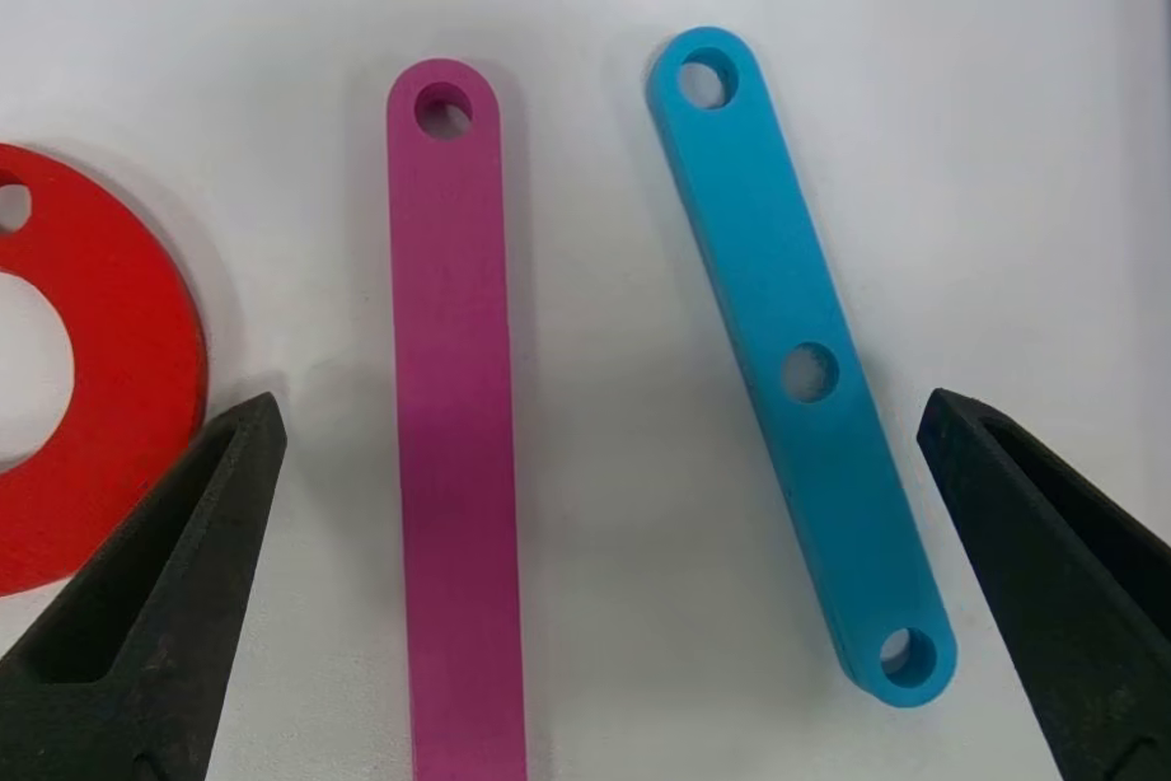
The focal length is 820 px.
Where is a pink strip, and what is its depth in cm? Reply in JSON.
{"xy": [455, 424], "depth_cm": 12.8}
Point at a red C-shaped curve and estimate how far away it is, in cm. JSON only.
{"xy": [26, 519], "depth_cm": 12.3}
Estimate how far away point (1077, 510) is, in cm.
9.4
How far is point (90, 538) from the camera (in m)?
0.125
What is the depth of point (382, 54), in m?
0.136
